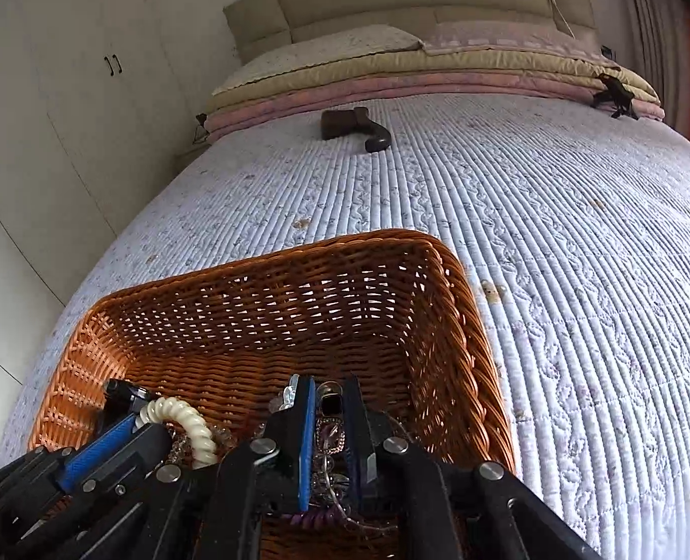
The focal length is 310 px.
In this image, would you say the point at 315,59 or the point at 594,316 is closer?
the point at 594,316

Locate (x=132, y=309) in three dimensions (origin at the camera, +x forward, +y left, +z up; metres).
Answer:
(0.204, 0.168, -0.020)

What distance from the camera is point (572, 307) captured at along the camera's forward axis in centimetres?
18.3

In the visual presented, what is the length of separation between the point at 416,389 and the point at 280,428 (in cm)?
8.9

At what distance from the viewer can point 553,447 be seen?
0.400 ft

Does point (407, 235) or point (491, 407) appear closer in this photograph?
point (491, 407)

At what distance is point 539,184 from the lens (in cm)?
31.1

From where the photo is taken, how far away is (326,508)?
10.6cm

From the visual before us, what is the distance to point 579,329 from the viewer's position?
0.169m

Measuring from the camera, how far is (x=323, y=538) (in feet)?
0.354

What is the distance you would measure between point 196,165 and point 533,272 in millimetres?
772

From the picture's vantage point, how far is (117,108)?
1.024m

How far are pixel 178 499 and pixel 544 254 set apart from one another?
0.929 feet

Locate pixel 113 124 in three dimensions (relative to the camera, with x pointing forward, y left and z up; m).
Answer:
(1.022, 1.060, 0.764)

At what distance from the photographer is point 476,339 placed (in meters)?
0.112

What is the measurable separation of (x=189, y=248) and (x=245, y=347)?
0.221 meters
